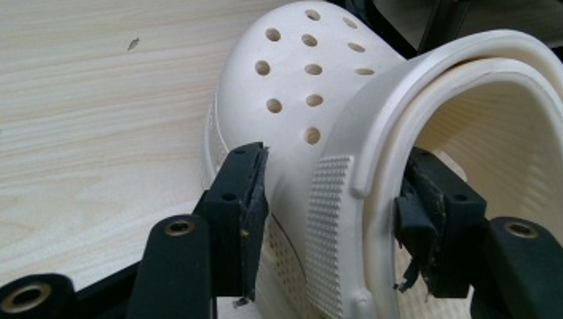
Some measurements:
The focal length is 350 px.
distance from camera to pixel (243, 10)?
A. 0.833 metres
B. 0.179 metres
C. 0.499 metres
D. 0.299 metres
D

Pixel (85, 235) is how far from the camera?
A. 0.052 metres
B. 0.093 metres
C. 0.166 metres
C

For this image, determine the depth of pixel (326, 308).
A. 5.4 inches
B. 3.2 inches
B

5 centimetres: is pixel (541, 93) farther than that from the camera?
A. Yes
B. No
A

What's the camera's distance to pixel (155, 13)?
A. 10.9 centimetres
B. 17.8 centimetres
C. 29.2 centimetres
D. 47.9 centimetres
C

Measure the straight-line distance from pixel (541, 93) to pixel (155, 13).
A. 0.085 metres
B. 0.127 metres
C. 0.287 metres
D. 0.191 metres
C

